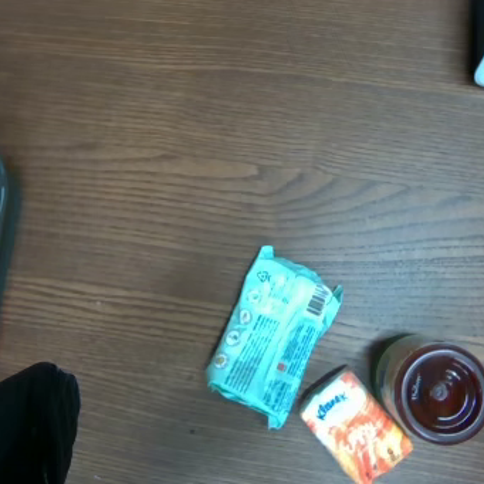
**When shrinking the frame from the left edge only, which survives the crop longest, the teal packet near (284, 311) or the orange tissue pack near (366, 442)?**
The orange tissue pack

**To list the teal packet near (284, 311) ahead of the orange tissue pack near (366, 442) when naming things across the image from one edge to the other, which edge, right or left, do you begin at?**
Left

